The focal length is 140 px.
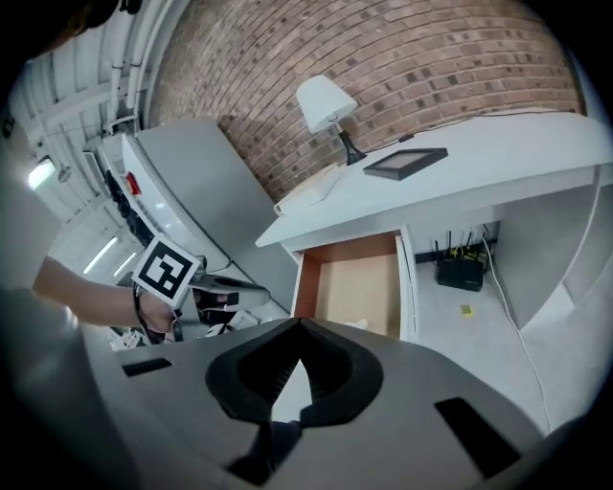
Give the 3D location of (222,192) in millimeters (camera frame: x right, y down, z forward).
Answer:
(-429, -283, 691)

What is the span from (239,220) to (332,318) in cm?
65.6

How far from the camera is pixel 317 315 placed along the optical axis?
450mm

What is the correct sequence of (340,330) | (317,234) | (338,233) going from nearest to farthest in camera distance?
(340,330) < (338,233) < (317,234)

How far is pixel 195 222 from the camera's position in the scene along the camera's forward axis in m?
0.57

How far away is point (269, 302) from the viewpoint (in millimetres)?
811

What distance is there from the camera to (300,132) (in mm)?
651

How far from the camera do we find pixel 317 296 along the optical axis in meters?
0.48

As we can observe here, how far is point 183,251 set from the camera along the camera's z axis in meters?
0.14

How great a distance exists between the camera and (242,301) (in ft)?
0.66

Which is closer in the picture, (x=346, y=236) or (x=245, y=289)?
(x=245, y=289)

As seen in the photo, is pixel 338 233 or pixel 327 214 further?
pixel 338 233

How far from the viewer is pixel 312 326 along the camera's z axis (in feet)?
0.30

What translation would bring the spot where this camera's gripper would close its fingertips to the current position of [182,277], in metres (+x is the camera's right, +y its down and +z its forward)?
(-0.131, -0.017, 0.030)

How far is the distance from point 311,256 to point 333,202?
23.8 cm

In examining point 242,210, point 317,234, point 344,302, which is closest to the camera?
point 317,234

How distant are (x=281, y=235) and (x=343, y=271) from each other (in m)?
0.25

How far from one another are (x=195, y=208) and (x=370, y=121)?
0.89m

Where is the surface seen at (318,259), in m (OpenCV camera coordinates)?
(0.053, 0.049, 0.507)

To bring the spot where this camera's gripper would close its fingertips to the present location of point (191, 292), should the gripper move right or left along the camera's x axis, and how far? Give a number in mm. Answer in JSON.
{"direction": "left", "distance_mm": 132}

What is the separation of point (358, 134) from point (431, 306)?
937 mm

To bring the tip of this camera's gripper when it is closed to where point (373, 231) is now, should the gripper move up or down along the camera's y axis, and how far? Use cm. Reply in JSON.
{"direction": "up", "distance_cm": 8.3}

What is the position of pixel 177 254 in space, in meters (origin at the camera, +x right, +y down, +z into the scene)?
(-0.144, 0.009, 0.136)

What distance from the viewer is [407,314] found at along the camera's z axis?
0.717ft

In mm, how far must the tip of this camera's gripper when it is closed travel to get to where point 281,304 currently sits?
814

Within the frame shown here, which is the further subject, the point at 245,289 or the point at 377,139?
the point at 377,139

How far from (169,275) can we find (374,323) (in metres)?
0.42
